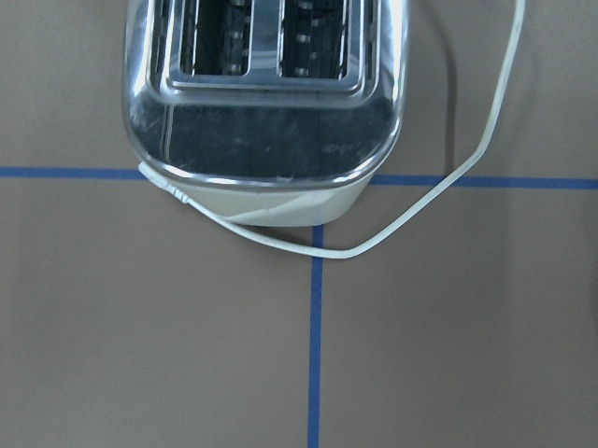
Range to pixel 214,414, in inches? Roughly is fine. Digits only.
15
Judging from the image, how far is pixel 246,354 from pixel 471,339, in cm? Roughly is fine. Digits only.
20
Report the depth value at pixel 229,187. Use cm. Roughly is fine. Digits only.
23
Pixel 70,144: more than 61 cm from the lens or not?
Nope.
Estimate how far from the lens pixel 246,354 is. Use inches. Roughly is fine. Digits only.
15
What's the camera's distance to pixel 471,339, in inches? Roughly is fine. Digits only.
15
